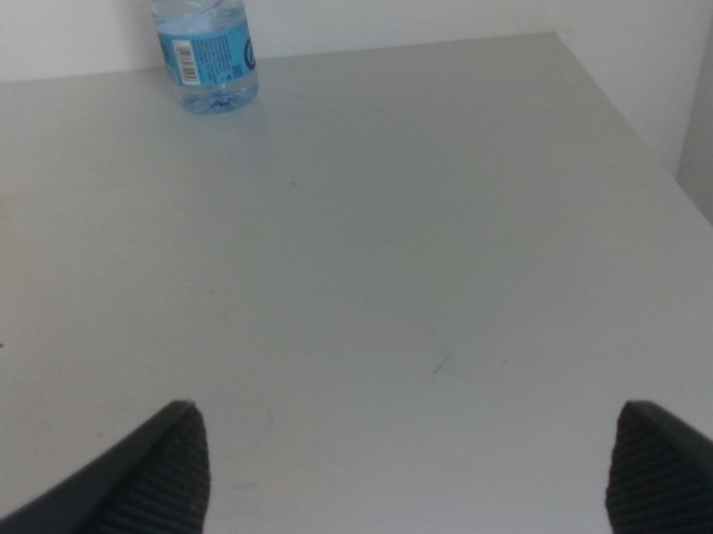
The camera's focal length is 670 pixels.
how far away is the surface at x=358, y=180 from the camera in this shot 42.9cm.
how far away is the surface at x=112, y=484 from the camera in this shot 8.7cm.
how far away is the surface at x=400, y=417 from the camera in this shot 27.7cm.
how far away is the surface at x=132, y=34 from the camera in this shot 59.4cm.
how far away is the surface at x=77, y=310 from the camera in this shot 35.1cm.
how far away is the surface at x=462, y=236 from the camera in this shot 37.3cm.
